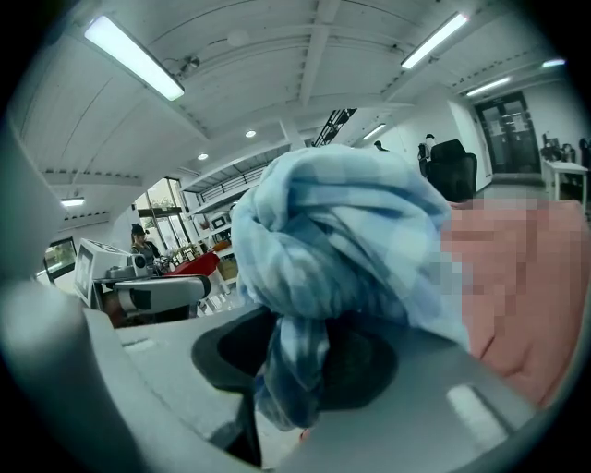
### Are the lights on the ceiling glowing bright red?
No, they're glowing white.

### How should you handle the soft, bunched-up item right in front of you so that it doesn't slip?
Grip a thick fold firmly and lift slowly.

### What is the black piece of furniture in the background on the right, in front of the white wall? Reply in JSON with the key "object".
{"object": "office chair"}

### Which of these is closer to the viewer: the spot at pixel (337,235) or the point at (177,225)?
the spot at pixel (337,235)

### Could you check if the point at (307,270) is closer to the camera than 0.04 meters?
no

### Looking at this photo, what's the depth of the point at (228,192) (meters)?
2.00 meters

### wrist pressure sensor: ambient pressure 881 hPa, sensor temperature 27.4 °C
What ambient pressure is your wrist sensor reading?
881 hPa

